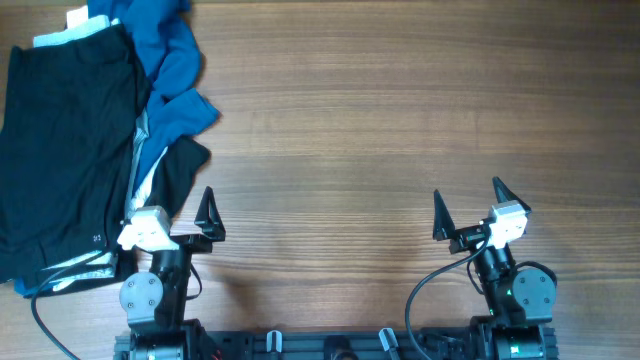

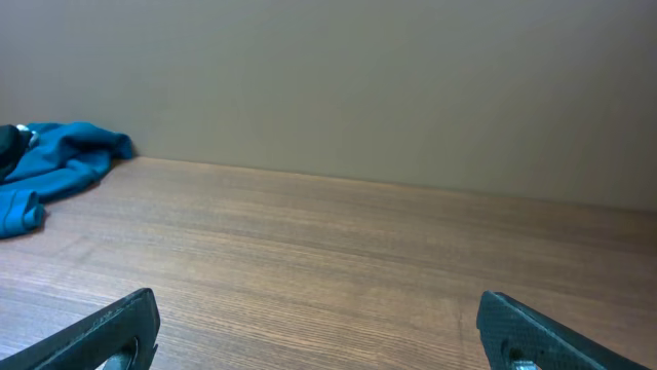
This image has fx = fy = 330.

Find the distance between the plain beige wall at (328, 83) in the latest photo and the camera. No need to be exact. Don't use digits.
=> fifty-seven centimetres
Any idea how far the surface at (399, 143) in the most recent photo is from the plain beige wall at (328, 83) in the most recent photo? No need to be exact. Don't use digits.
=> sixteen centimetres
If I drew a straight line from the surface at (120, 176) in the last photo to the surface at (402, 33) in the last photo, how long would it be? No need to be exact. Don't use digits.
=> fifty-six centimetres
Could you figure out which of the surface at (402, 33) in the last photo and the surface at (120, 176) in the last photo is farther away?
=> the surface at (120, 176) in the last photo
